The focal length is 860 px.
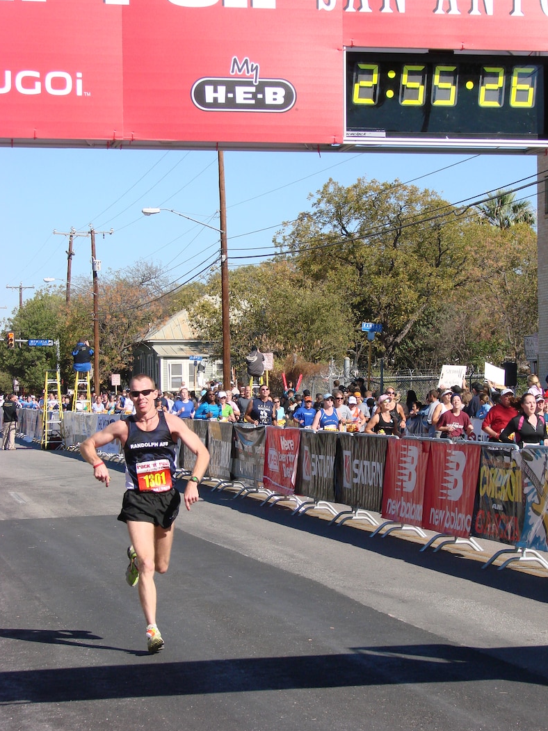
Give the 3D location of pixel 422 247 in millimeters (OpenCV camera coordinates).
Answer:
(7626, -6071, 44346)

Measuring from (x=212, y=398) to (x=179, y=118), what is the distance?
12.6 m

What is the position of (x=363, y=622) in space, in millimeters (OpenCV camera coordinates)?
(701, 2017, 6778)

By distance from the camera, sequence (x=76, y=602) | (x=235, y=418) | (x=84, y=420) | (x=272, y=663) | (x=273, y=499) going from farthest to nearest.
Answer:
(x=84, y=420), (x=235, y=418), (x=273, y=499), (x=76, y=602), (x=272, y=663)

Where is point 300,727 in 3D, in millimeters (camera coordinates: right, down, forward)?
(141, 1903, 4552)

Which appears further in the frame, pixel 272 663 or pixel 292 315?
pixel 292 315

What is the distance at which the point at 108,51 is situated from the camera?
290 inches

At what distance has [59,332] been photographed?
62.0m

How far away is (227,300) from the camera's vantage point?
26.9 m

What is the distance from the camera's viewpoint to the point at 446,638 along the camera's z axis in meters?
6.34

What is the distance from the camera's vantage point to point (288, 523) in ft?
39.7

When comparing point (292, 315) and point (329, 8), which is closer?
point (329, 8)

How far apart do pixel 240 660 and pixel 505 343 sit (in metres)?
35.2

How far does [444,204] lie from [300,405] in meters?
26.5

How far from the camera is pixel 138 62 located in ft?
24.4

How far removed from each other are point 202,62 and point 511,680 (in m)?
5.44

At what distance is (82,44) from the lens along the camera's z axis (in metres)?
7.32

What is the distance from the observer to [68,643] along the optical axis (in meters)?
6.29

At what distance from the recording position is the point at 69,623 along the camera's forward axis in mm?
6833

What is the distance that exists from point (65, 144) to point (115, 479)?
11.8 meters

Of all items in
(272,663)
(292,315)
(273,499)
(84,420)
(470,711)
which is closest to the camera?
(470,711)

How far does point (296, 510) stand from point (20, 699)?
796 centimetres

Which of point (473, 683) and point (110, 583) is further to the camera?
point (110, 583)
